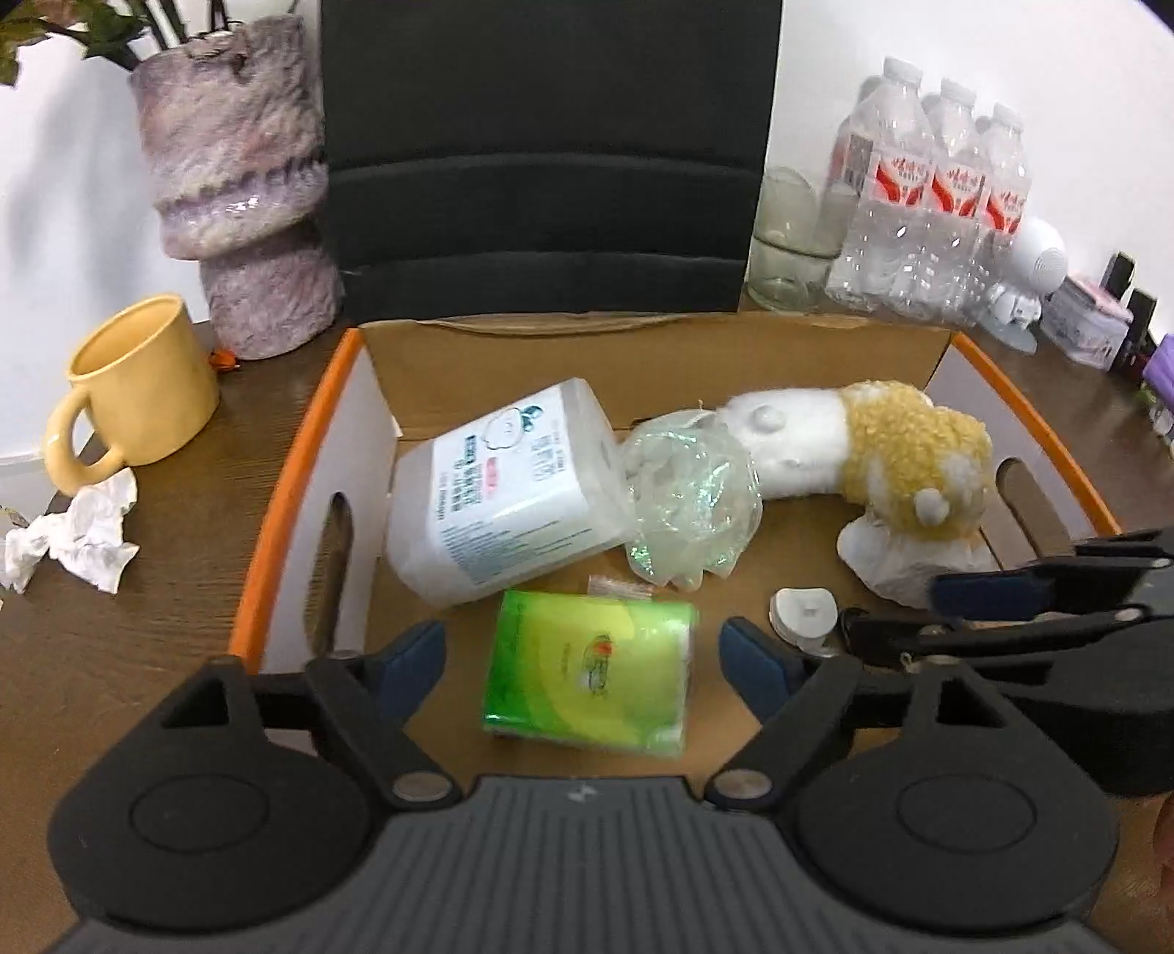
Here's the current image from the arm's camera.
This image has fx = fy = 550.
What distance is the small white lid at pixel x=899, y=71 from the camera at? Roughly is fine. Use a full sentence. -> The estimated depth of the small white lid at pixel x=899, y=71 from the camera is 27 centimetres.
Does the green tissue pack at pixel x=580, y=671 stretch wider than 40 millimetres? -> yes
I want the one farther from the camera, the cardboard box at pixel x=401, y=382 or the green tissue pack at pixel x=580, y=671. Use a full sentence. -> Seen from the camera, of the cardboard box at pixel x=401, y=382 and the green tissue pack at pixel x=580, y=671 the further one is the cardboard box.
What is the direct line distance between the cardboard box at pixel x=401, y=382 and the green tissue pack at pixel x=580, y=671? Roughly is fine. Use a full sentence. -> distance from the cardboard box at pixel x=401, y=382 to the green tissue pack at pixel x=580, y=671 is roughly 17 centimetres
